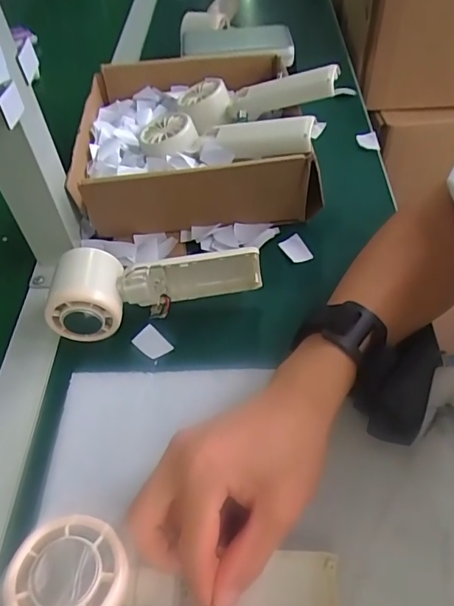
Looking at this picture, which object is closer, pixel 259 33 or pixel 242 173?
pixel 242 173

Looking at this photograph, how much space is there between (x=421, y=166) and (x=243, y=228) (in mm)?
483

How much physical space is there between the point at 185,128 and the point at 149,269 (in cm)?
15.7

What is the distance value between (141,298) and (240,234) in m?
0.120

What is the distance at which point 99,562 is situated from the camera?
230 millimetres

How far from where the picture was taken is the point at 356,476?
0.967ft

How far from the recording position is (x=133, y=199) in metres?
0.409

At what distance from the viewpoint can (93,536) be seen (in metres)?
0.238

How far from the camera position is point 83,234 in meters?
0.451

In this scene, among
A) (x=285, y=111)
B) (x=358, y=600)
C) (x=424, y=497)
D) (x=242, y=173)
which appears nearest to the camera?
(x=358, y=600)

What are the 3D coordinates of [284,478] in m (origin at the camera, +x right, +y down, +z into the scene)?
(0.029, 0.088, 0.238)

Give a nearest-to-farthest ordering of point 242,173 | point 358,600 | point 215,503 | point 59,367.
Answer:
1. point 215,503
2. point 358,600
3. point 59,367
4. point 242,173

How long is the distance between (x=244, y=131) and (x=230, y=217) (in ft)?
0.252

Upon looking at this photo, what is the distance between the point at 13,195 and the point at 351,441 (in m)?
0.313

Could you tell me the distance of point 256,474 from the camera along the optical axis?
23.4cm

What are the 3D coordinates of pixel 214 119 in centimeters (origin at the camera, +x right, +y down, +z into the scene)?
(-1.2, -18.6, 48.3)

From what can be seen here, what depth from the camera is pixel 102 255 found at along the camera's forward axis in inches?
14.75

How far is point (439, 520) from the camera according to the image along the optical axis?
0.923ft

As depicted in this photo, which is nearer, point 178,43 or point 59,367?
point 59,367

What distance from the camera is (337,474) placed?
0.295 metres

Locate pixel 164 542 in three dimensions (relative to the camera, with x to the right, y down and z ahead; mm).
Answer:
(-31, 119, 237)

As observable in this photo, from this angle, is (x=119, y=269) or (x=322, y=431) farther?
(x=119, y=269)

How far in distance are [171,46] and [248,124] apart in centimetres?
29.5
